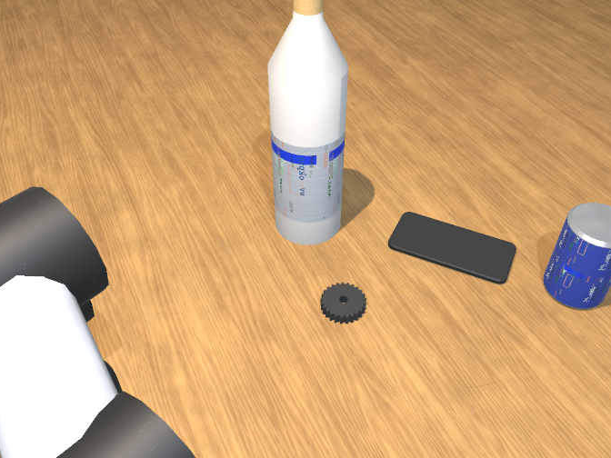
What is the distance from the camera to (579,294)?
0.685 m

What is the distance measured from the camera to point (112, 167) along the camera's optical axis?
90.6 centimetres

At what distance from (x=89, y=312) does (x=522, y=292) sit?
1.621ft

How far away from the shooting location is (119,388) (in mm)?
601

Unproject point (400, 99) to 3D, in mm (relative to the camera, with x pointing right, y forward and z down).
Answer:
(167, 1049, -227)

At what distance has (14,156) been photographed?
0.925 meters

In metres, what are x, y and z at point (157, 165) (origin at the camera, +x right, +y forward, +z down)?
(-0.219, 0.909, -0.094)

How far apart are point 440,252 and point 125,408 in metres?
0.510

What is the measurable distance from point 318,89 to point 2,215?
0.340 meters

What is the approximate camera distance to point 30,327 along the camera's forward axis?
1.195 ft

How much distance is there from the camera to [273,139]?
705 millimetres

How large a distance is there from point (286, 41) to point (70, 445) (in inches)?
17.46

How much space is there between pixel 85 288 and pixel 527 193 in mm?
654

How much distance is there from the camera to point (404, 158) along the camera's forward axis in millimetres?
923

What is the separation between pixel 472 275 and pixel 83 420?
0.525 meters

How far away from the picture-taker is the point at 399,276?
0.744 metres

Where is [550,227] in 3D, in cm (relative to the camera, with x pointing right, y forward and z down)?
(33.5, 80.8, -0.2)

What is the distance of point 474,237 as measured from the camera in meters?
0.783
